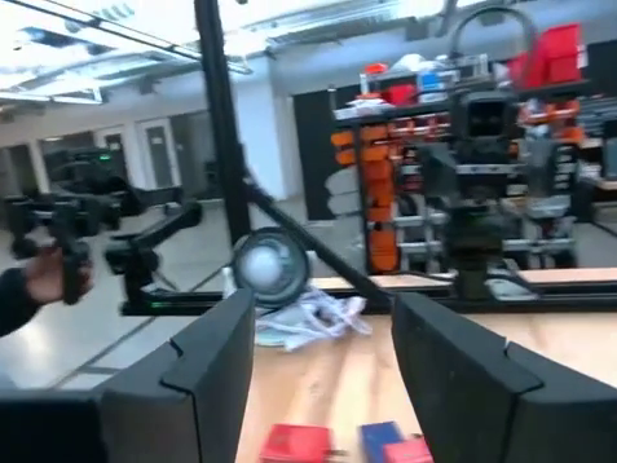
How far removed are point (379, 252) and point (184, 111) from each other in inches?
140.68

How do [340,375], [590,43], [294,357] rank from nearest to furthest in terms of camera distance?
[340,375]
[294,357]
[590,43]

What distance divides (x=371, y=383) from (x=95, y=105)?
570.3 cm

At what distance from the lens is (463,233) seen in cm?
61.1

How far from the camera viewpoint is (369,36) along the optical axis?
4.782 meters

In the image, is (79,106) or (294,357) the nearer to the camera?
(294,357)

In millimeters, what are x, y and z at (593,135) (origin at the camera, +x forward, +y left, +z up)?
(2058, -1349, 458)

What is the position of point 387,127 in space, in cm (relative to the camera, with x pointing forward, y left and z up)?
(266.1, -49.1, 65.5)

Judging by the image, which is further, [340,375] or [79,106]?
[79,106]

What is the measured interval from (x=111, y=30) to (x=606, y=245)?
4866 millimetres

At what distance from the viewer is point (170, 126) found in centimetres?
525.5

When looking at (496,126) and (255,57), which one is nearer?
(496,126)

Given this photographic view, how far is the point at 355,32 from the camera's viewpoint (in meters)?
4.769

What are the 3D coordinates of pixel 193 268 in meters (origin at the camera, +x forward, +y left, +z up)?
(3.617, 1.018, -0.325)

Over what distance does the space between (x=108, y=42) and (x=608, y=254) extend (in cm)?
508.1

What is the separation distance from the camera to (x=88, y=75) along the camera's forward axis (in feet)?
16.569

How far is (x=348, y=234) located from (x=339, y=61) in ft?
9.105

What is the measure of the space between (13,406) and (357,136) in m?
2.753

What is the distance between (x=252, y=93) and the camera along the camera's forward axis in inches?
203.35

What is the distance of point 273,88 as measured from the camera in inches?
201.53

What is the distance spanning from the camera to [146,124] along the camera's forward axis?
523.7 centimetres

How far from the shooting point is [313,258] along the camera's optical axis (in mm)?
642

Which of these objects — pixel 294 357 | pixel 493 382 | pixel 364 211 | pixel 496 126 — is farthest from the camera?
pixel 364 211
